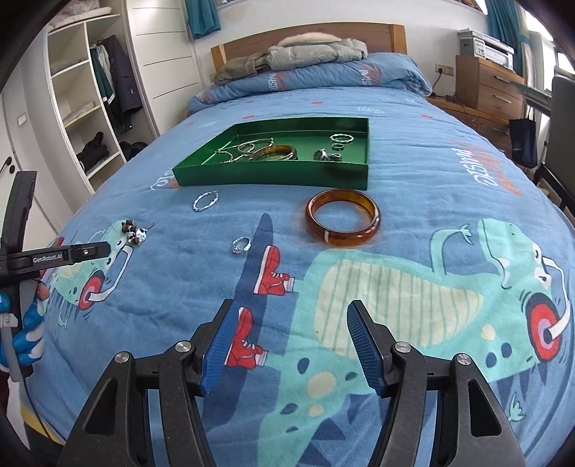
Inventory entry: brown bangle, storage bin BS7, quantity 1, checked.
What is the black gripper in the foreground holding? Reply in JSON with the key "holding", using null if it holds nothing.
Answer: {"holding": null}
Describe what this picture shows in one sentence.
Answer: A robot gripper reaches over a bed with a patterned blue cover, where bracelets and other ring-shaped items lie in and around a green tray.
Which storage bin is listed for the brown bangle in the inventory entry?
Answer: BS7
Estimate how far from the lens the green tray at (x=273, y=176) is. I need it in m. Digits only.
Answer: 0.27
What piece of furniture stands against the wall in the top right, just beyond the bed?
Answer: A wooden chest of drawers
